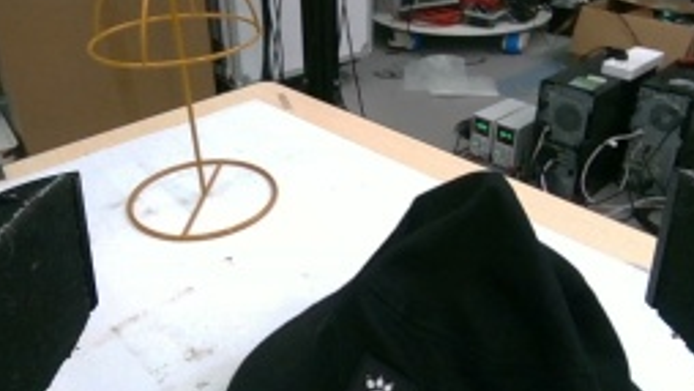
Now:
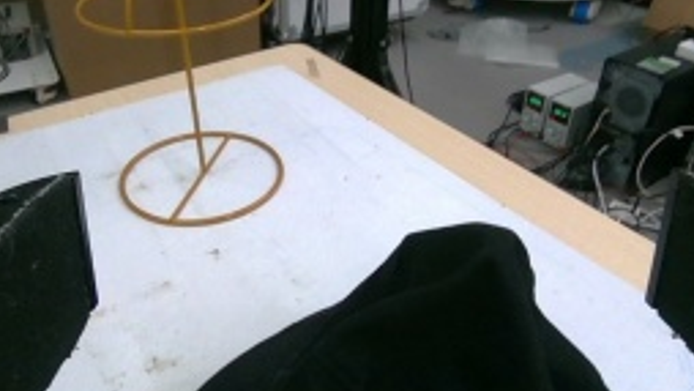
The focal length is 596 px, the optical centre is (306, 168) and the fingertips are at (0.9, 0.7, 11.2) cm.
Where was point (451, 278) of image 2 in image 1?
[465, 205]
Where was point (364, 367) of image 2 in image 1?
[403, 289]
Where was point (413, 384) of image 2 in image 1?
[444, 293]
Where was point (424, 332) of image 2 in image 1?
[449, 250]
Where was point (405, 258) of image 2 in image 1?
[416, 213]
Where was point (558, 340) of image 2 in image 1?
[549, 252]
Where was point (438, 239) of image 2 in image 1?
[443, 190]
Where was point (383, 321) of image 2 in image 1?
[415, 247]
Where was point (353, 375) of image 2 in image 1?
[396, 295]
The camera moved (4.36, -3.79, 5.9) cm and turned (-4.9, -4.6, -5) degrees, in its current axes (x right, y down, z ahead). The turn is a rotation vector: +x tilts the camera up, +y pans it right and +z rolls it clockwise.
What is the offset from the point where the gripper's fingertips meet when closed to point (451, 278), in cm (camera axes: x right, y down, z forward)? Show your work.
In image 1: (465, 205)
Lens distortion: small
Without the rotation = (465, 205) rotated by (4.9, 4.6, 5) degrees = (515, 170)
Disparity in y = 170 - 278 = -108 px
Pixels from centre = 170 - 168 = 2 px
Depth = (focal length × move down - pixels from centre × move ahead) / disparity = (596 × (-3.79) - 2 × 5.9) / (-108) = (-2258.84 - 11.8) / (-108) = -2270.64 / (-108) = 21.0 cm
Right of the camera = (x - centre x) × depth / focal length = (451 - 306) × 21.0 / 596 = 5.1 cm
Down from the camera = (y - centre y) × depth / focal length = (278 - 168) × 21.0 / 596 = 3.9 cm
Offset = (right, down, depth) - fingertips = (5.1, 3.9, 21.0) - (0.9, 0.7, 11.2) = (4.2, 3.2, 9.8) cm
Between the fingers? no
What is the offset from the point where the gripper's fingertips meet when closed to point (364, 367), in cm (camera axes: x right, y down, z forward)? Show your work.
In image 1: (403, 289)
Lens distortion: small
Without the rotation = (403, 289) rotated by (4.9, 4.6, 5) degrees = (442, 248)
Disparity in y = 248 - 367 = -119 px
Pixels from centre = 248 - 168 = 80 px
Depth = (focal length × move down - pixels from centre × move ahead) / disparity = (596 × (-3.79) - 80 × 5.9) / (-119) = (-2258.84 - 472) / (-119) = -2730.84 / (-119) = 22.9 cm
Right of the camera = (x - centre x) × depth / focal length = (364 - 306) × 22.9 / 596 = 2.2 cm
Down from the camera = (y - centre y) × depth / focal length = (367 - 168) × 22.9 / 596 = 7.6 cm
Offset = (right, down, depth) - fingertips = (2.2, 7.6, 22.9) - (0.9, 0.7, 11.2) = (1.3, 6.9, 11.7) cm
Between the fingers? no
